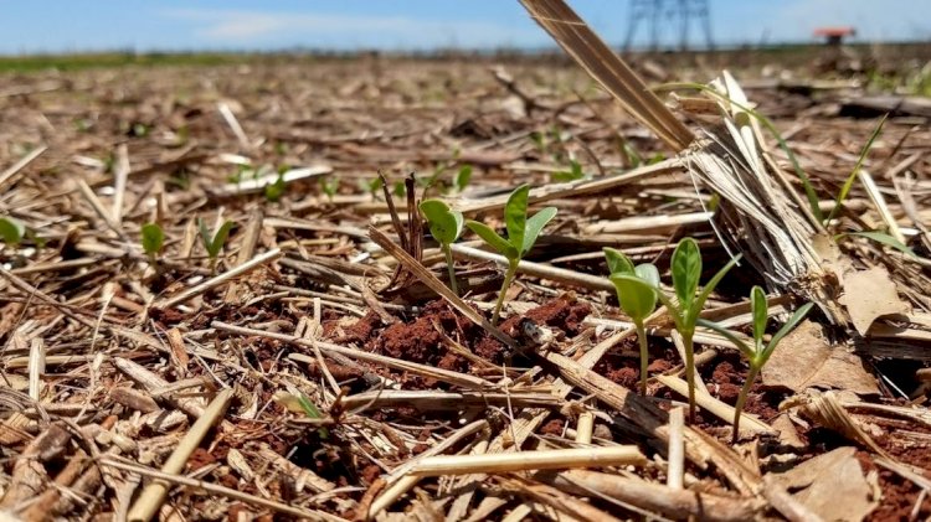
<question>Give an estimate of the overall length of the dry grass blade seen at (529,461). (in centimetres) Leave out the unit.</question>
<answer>7.4</answer>
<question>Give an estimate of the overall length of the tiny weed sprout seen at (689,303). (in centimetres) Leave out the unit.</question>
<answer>6.1</answer>
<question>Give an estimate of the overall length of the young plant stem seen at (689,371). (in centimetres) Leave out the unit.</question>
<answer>3.0</answer>
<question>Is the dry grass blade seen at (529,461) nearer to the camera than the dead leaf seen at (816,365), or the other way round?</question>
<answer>dry grass blade</answer>
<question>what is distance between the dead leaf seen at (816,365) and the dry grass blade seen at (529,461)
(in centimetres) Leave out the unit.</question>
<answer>12.3</answer>
